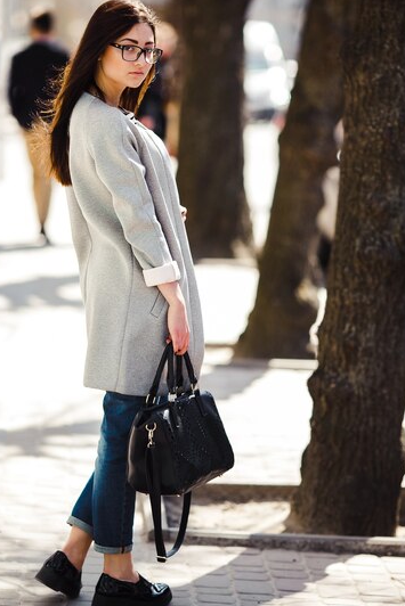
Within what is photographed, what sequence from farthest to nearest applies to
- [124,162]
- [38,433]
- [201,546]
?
[38,433], [201,546], [124,162]

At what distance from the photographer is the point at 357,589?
5.33 meters

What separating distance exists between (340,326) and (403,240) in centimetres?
43

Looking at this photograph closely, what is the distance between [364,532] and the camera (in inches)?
240

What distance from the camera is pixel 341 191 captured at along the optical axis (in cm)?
604

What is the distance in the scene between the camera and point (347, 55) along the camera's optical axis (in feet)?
19.6

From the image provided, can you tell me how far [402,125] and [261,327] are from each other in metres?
4.17

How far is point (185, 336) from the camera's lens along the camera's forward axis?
4583mm

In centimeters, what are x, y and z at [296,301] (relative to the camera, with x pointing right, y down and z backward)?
(63, -1, -996)

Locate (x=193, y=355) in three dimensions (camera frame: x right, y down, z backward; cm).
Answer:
(-3, 17, -473)

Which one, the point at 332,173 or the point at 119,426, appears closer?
the point at 119,426

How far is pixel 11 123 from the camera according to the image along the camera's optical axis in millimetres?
36794

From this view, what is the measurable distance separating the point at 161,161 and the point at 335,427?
182cm

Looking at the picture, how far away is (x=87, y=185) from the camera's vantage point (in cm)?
462

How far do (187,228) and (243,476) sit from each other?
7.32 meters

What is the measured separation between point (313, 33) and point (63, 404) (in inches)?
127

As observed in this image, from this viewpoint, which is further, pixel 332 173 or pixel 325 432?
pixel 332 173

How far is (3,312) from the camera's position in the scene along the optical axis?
10615 mm

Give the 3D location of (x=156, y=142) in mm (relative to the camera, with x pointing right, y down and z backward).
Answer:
(-144, -507, -4689)

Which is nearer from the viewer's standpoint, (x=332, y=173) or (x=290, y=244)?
(x=290, y=244)

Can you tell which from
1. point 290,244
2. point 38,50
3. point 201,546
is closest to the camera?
point 201,546

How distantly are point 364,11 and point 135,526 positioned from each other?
7.35 ft

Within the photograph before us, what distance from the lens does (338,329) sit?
604cm
